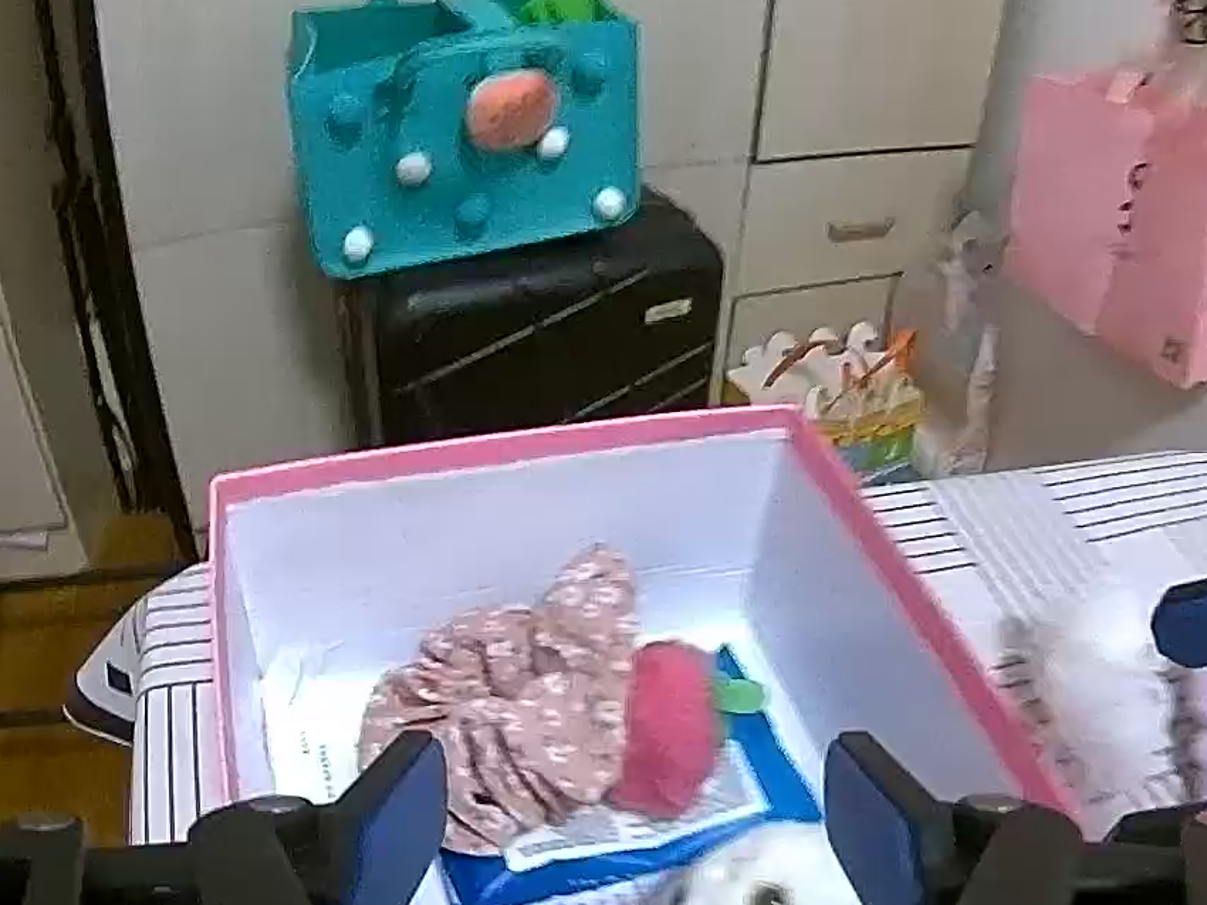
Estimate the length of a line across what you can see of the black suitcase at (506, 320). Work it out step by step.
Physical size ≈ 36.6 cm
Opposite edges: (342, 343), (722, 292)
Size in pixels = sqrt((722 - 342)^2 + (343 - 292)^2) = 383 px
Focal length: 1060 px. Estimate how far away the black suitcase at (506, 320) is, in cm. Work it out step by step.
Depth = focal length * physical size / size in pixels = 1060 * 36.6 / 383 = 101.3 cm
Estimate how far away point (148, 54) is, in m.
0.850
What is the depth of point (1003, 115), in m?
1.257
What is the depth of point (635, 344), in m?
1.007
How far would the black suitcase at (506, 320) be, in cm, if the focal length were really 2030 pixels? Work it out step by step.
Depth = focal length * physical size / size in pixels = 2030 * 36.6 / 383 = 194.0 cm
